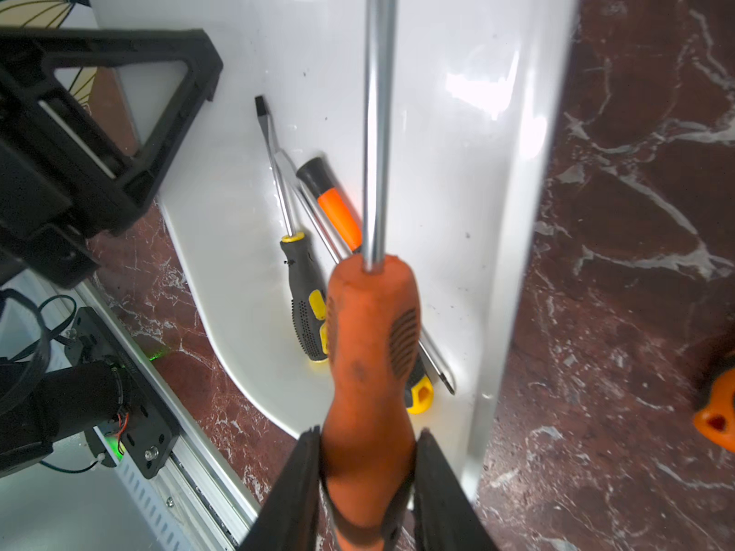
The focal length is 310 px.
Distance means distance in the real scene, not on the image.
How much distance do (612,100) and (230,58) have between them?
0.692 feet

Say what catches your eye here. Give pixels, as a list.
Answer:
- screwdriver (370, 324)

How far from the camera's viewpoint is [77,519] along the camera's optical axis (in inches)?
15.28

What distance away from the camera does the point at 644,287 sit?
0.171 meters

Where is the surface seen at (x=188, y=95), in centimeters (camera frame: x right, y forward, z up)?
(-8.5, 14.5, 7.9)

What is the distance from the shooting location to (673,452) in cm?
16.9

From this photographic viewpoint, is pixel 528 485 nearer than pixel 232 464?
Yes

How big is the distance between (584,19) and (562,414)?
0.216 metres

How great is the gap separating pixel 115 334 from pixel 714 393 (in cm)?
50.6

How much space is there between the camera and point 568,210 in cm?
18.4

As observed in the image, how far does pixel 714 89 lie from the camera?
6.20 inches

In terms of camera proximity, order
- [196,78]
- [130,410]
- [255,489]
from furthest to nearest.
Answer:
[130,410] → [255,489] → [196,78]

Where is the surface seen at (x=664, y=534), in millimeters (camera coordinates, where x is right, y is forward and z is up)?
(162, 171, -131)

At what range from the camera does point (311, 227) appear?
19.6 centimetres

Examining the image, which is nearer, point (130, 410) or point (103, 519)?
point (130, 410)

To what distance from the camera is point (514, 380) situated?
198mm

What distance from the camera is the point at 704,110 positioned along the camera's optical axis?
159 millimetres

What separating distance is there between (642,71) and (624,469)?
206 millimetres
